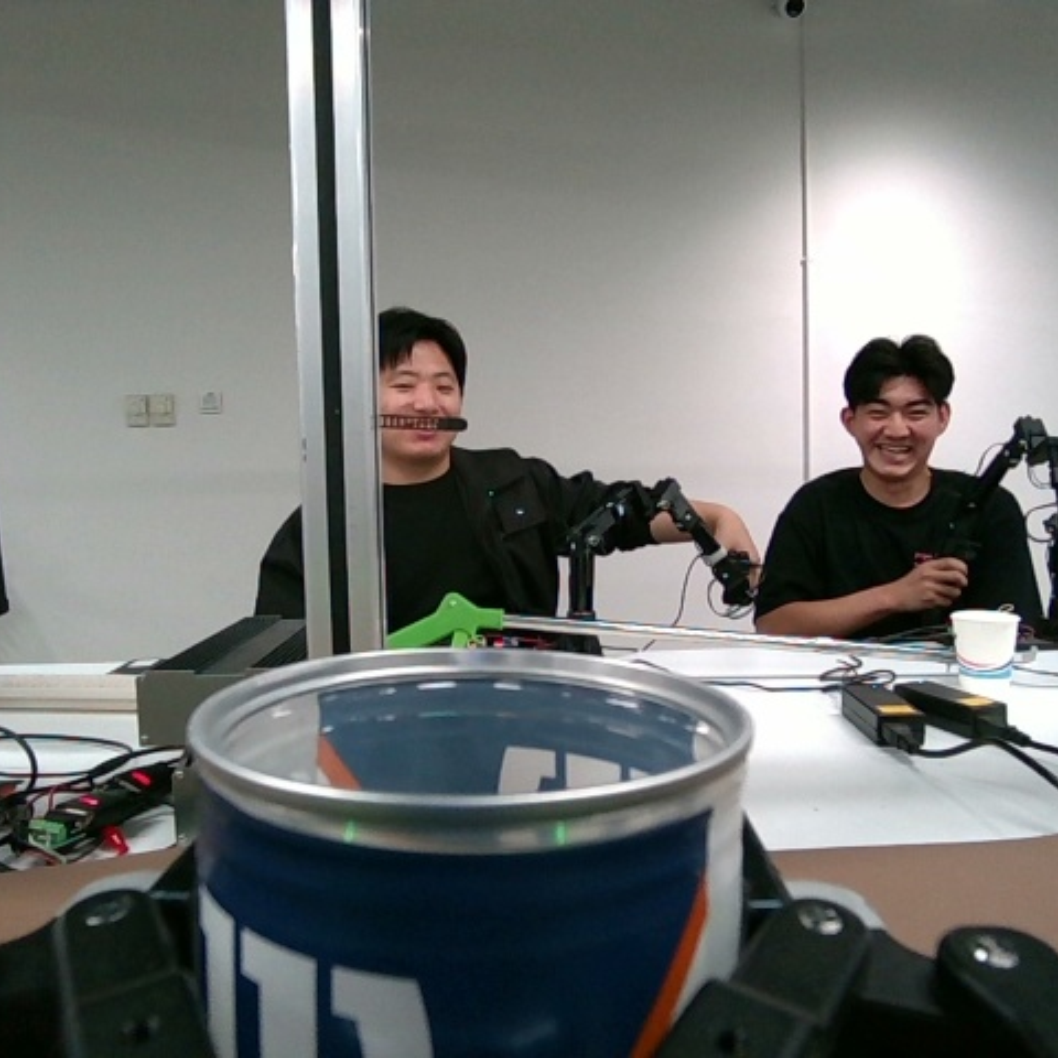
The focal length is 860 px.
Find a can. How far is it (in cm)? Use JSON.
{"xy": [474, 884], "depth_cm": 9.1}
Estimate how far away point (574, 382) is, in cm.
338.0
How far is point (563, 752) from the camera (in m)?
0.155
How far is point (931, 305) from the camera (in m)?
3.391
